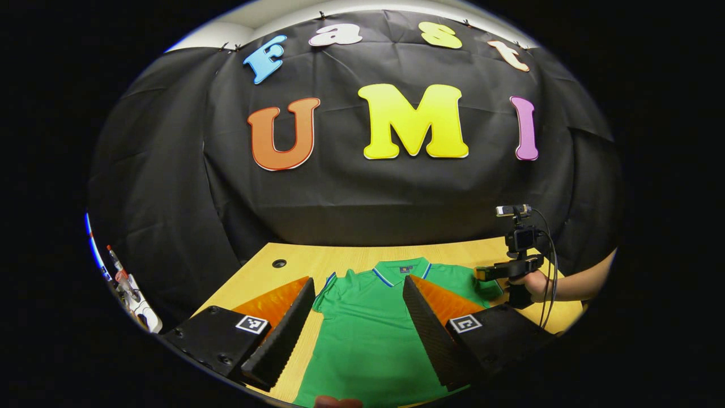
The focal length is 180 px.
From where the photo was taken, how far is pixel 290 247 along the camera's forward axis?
64.3 cm

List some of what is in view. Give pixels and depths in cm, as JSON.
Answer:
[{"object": "green polo shirt", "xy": [368, 335], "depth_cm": 26.6}]

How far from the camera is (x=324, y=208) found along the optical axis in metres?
0.60

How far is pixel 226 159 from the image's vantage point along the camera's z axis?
542 mm

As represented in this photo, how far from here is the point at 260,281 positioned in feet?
1.45

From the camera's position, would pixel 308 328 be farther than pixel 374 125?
No

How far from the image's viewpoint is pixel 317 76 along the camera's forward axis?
46.4cm

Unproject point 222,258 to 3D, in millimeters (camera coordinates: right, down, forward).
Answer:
(-618, 255, 600)

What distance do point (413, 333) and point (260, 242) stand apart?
0.71 metres

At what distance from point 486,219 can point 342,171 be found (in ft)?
1.76

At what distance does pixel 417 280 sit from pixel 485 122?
0.60m

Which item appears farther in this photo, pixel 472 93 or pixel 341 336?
pixel 472 93

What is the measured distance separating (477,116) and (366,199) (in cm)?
49.1

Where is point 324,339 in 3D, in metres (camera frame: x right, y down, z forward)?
(-0.073, 0.295, 0.262)

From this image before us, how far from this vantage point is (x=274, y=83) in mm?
482

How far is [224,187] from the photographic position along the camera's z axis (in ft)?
1.91

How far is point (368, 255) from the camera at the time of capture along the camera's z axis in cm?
57.6

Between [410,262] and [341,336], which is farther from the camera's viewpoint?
[410,262]
